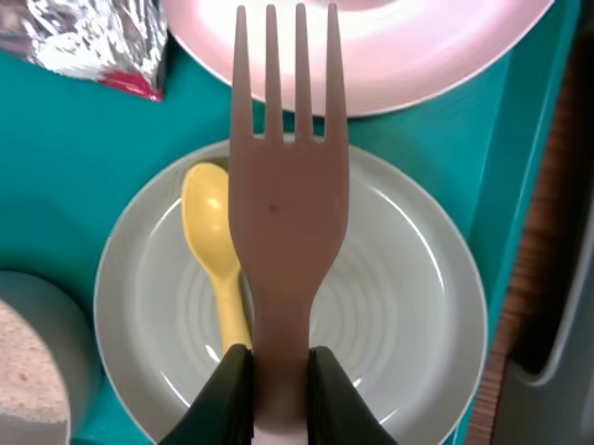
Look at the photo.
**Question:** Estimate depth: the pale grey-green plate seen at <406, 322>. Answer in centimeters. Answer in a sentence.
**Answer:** The pale grey-green plate seen at <406, 322> has a depth from the camera of 20.3 cm.

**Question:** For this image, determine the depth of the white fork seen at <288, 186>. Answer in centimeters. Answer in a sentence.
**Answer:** The distance from the camera to the white fork seen at <288, 186> comes out to 8.9 cm.

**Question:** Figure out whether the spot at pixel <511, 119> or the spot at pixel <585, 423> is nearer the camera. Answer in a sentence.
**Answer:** Of the spot at pixel <585, 423> and the spot at pixel <511, 119>, the one in front from the camera's view is the spot at pixel <585, 423>.

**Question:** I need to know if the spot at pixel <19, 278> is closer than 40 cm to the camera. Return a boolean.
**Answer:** True

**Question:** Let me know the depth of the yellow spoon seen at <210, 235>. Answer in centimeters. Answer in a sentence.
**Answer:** Seen from the camera, the yellow spoon seen at <210, 235> lies at a depth of 18.7 cm.

